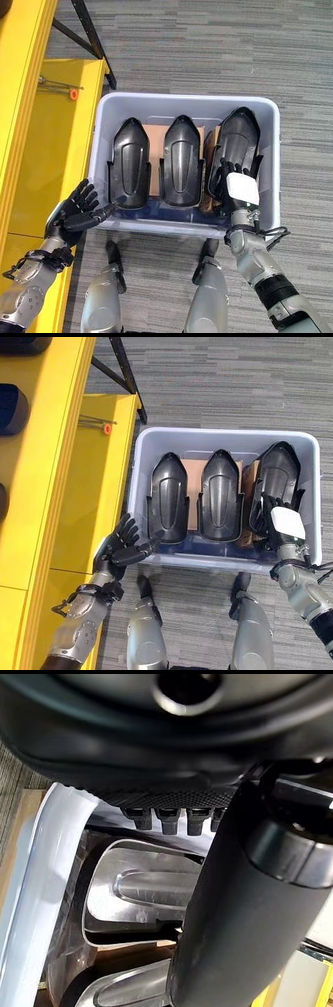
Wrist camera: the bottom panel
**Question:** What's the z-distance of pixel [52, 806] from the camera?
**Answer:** It's roughly 6.5in from the lens.

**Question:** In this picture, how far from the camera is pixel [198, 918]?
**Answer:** Around 2.8in.

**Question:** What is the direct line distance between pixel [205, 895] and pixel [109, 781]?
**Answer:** About 1.8in.

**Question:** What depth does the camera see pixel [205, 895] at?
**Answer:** I'd estimate 2.7in.

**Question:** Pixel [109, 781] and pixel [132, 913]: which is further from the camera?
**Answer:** Pixel [132, 913], by depth.

